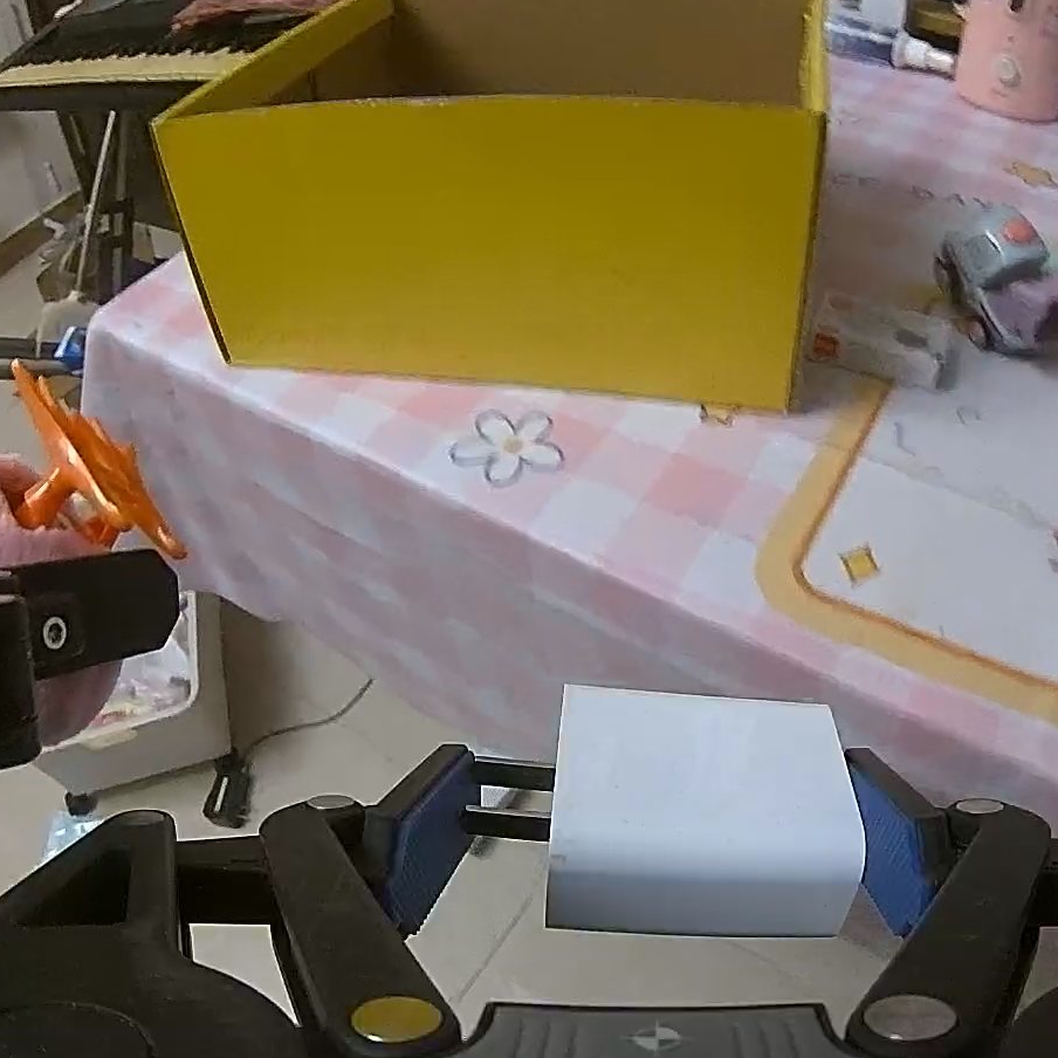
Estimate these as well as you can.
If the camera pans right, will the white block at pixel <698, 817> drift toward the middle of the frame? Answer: Yes
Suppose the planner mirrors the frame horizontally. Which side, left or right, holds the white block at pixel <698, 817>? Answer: Left
